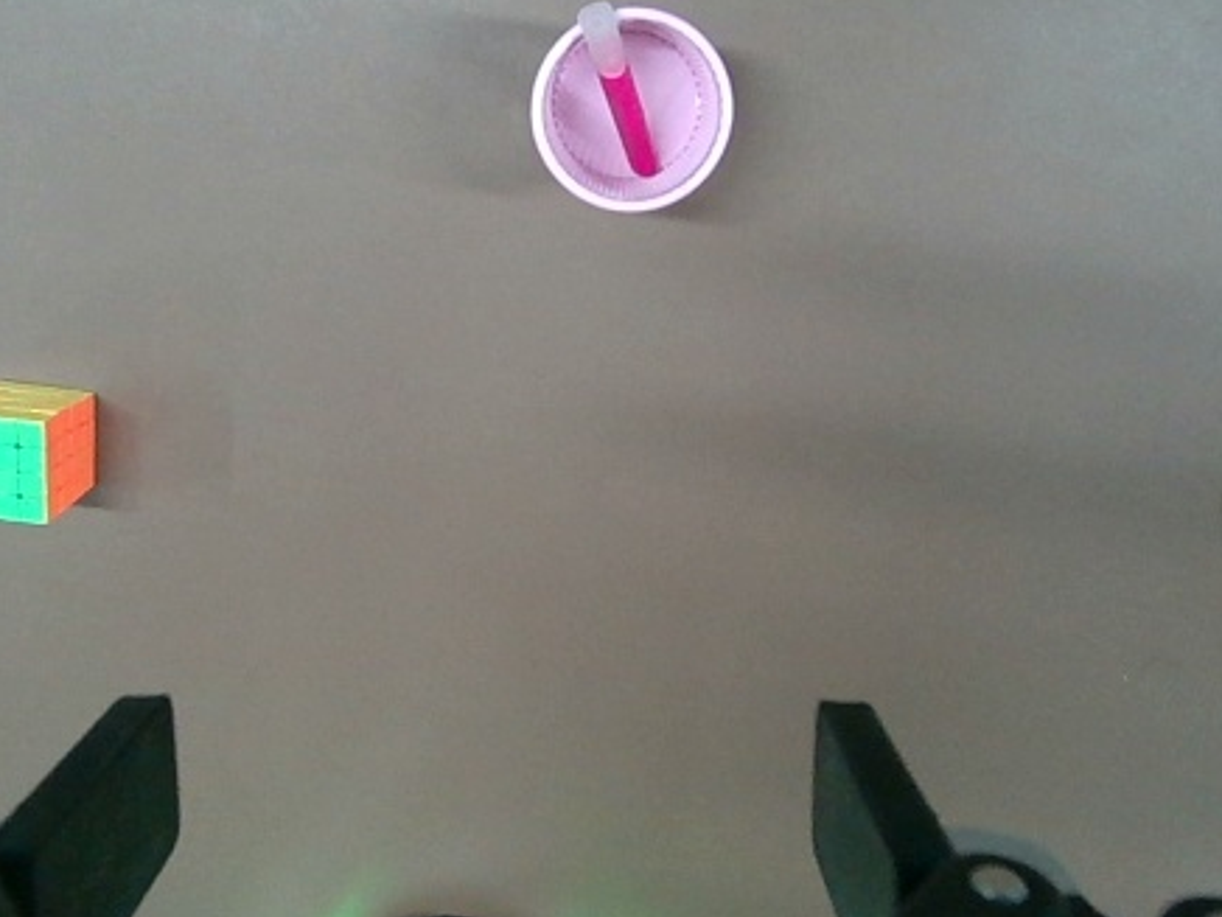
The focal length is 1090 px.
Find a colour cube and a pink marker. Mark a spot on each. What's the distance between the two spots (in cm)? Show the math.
Colour cube: pixel (15, 444), depth ≈ 57.7 cm
Pink marker: pixel (606, 51), depth ≈ 47.7 cm
Gap in the image plane ≈ 36.0 cm
Depth gap = 57.7 - 47.7 = 10.0 cm
Straight-line distance = sqrt(gap in the image plane^2 + depth gap^2) = sqrt(36.0^2 + 10.0^2) = 37.4 cm
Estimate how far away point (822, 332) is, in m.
0.601
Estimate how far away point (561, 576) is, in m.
0.644
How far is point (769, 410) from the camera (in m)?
0.614
